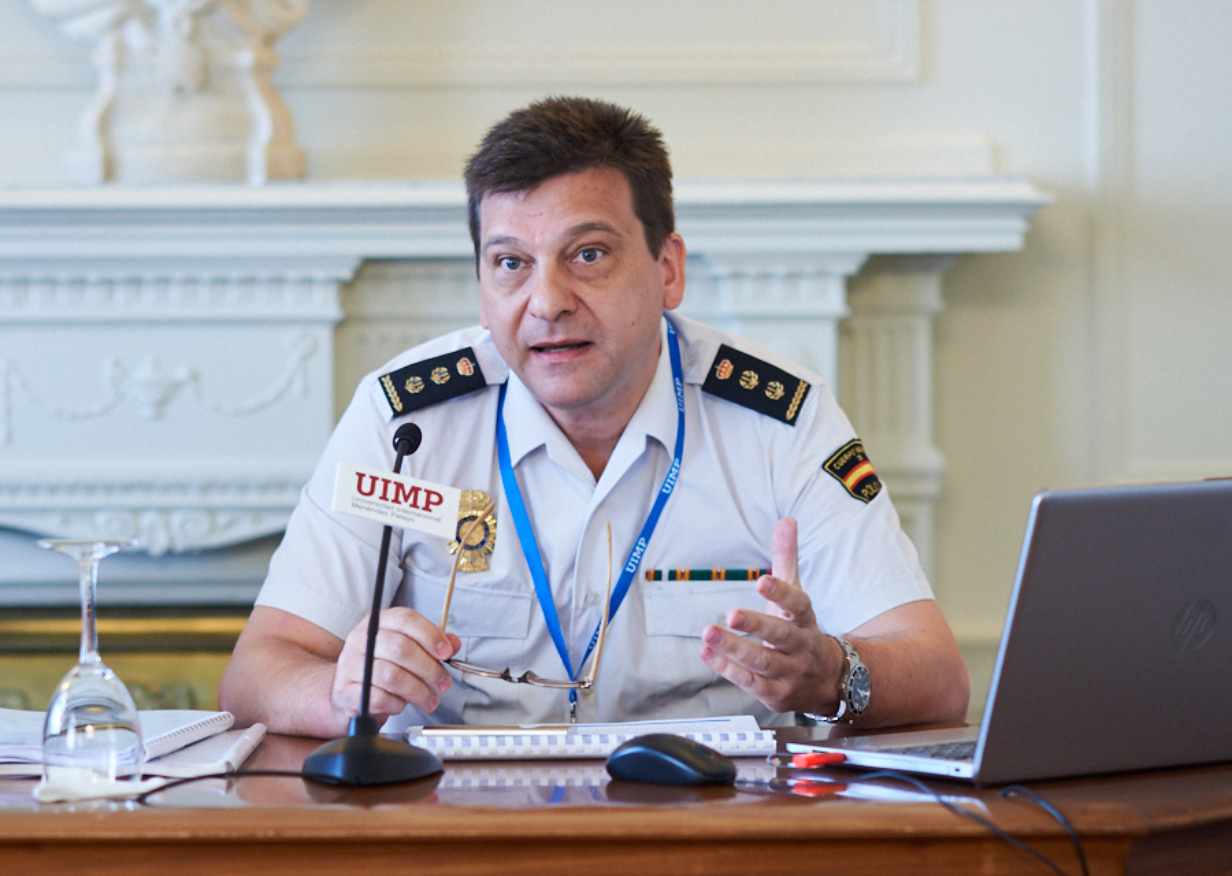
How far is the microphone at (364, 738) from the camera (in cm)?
344.2
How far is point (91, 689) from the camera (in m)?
3.43
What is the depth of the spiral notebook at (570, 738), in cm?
356.0
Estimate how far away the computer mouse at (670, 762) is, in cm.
342.3
